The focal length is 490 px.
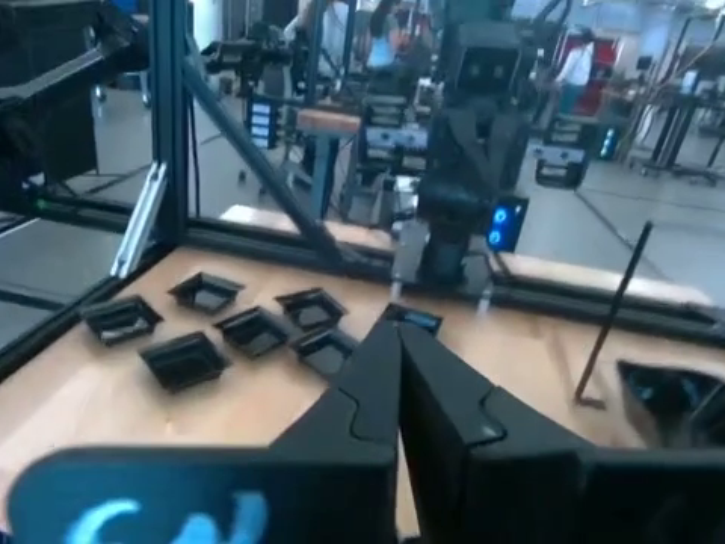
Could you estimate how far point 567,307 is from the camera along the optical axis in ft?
1.979

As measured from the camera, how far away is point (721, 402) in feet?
1.197

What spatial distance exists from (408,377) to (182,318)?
0.438 metres

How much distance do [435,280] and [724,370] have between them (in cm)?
32.9

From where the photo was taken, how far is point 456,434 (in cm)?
6.4

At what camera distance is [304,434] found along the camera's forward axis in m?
0.061

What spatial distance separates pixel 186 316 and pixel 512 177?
333 millimetres

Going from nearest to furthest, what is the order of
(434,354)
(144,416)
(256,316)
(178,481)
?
1. (178,481)
2. (434,354)
3. (144,416)
4. (256,316)

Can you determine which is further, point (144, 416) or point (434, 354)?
point (144, 416)

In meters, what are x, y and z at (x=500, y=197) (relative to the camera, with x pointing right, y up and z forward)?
(0.116, 0.063, 0.418)

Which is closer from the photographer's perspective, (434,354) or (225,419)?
(434,354)

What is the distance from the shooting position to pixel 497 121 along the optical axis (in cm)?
41.6

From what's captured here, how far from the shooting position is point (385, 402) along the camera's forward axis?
70 mm

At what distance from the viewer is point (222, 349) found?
17.51 inches

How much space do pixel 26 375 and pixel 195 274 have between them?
8.43 inches

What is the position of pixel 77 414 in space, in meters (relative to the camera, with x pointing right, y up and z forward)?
(-0.213, -0.107, 0.355)

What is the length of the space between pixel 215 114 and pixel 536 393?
0.457m

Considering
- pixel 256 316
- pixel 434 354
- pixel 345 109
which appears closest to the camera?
pixel 434 354

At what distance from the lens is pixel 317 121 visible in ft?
5.573

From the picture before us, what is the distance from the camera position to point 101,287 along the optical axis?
50.9 cm

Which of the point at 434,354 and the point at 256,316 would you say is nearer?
the point at 434,354

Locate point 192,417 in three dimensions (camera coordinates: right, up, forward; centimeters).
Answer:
(-13.1, -11.2, 37.1)

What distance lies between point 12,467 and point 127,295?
0.225 m
